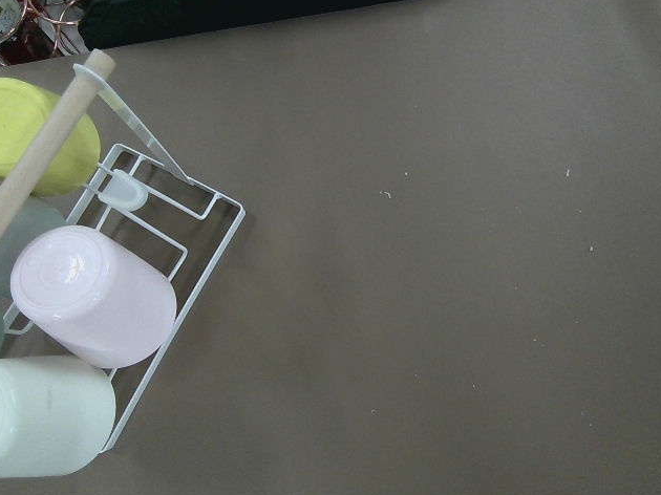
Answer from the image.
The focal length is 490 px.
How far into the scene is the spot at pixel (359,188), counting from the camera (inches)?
17.3 inches
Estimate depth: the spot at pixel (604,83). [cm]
46.3 centimetres
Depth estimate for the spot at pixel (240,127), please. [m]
0.451 metres
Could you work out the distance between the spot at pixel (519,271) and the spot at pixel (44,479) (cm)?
42.7 centimetres
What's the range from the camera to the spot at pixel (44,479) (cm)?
38.5 centimetres
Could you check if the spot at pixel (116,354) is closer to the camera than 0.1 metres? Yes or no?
No
